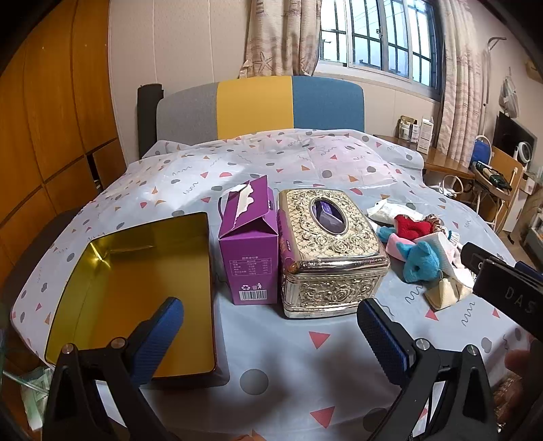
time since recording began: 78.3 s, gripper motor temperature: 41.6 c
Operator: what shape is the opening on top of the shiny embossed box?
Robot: it's an oval.
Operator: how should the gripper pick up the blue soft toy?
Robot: gently, with a light squeeze
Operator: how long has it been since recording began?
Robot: 78.3 s
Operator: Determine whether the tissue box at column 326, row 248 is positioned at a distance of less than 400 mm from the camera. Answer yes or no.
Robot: yes
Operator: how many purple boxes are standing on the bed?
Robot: there's one purple box.
